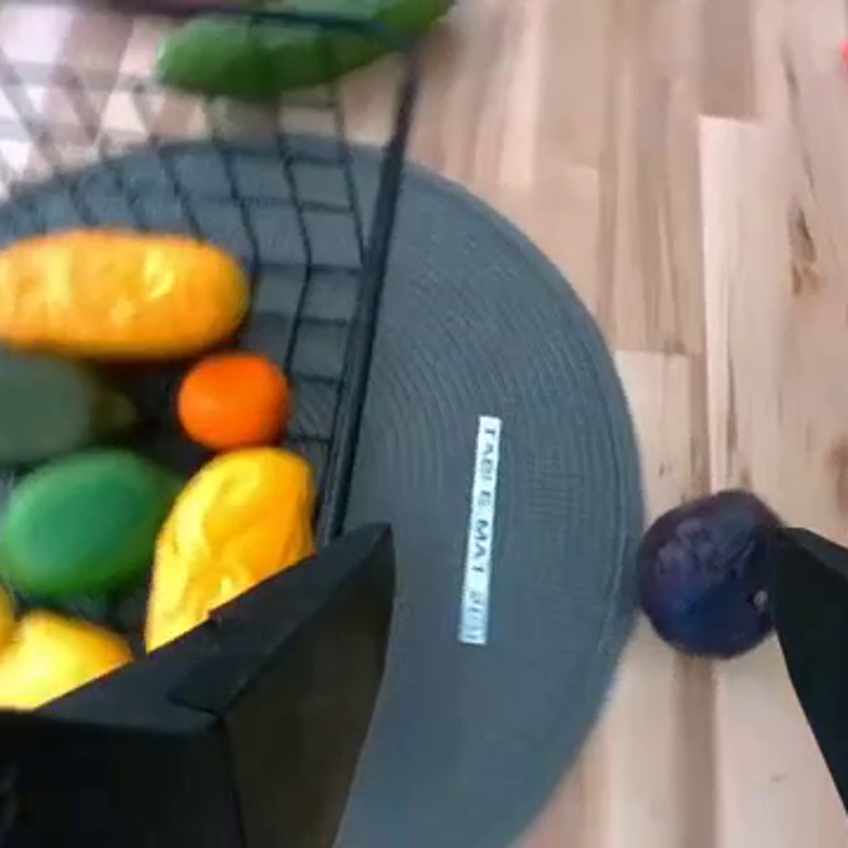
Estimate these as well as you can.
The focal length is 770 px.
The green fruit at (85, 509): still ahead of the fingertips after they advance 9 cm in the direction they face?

yes

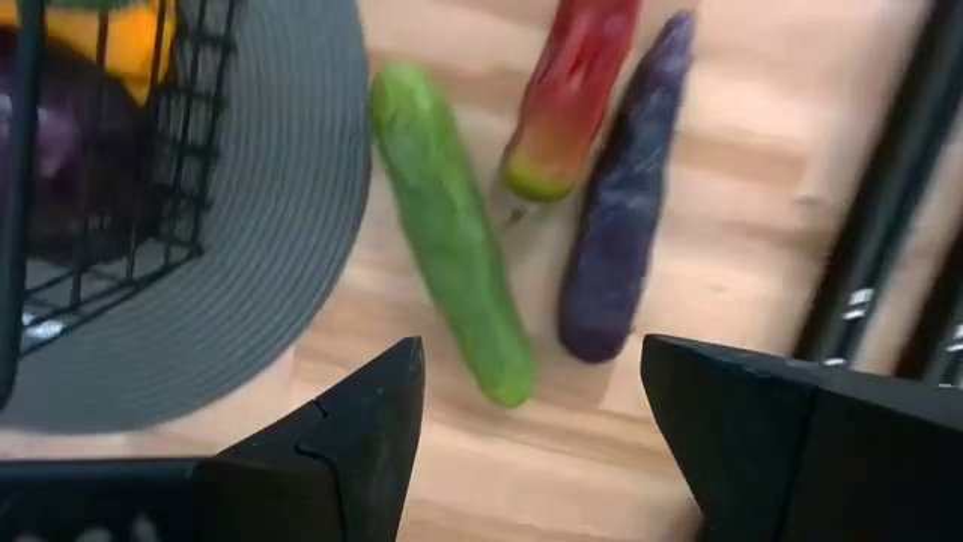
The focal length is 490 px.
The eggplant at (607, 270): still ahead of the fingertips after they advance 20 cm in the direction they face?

no

